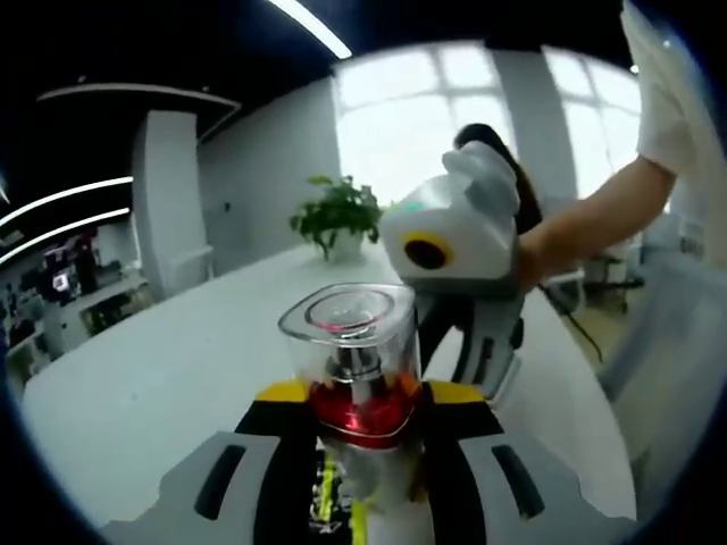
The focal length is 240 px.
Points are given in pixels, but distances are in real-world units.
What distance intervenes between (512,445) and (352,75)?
9.790 ft

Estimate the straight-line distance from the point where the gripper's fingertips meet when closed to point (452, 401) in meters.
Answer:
0.055

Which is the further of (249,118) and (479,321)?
(249,118)

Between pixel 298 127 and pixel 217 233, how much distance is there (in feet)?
6.268

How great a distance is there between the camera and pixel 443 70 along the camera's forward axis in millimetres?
1750

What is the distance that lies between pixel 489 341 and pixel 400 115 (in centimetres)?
252.3

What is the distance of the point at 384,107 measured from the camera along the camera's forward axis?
2060 millimetres

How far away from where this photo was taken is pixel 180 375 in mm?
277

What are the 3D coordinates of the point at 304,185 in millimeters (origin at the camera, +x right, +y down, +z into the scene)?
(-710, -965, 2512)

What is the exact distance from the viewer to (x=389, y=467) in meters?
0.076

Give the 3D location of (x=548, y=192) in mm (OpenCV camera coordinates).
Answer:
(1748, -782, 1796)

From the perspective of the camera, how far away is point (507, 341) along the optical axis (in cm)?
11.6

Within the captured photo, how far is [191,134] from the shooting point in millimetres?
2013

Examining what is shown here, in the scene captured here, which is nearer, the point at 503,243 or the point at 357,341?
the point at 357,341

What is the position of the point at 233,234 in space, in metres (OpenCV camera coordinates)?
(-1.873, -0.526, 2.954)

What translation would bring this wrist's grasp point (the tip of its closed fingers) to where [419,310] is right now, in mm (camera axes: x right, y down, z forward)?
(37, -25, 37)

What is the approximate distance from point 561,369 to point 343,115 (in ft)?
8.943

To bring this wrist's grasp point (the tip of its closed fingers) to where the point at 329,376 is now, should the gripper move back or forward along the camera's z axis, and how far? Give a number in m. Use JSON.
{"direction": "back", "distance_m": 0.051}

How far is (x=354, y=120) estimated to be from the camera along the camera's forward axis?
218.3cm

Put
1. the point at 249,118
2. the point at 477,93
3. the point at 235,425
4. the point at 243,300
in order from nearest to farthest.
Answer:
the point at 235,425, the point at 243,300, the point at 477,93, the point at 249,118

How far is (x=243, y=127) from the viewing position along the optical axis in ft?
8.272

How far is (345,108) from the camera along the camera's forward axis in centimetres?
216.0

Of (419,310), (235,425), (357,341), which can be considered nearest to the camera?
(357,341)

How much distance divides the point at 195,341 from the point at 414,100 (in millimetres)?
2566

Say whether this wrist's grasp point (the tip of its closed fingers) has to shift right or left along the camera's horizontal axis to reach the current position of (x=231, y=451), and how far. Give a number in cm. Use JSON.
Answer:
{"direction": "left", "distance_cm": 4.0}

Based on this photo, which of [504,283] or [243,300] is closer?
[504,283]

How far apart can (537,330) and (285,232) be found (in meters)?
2.785
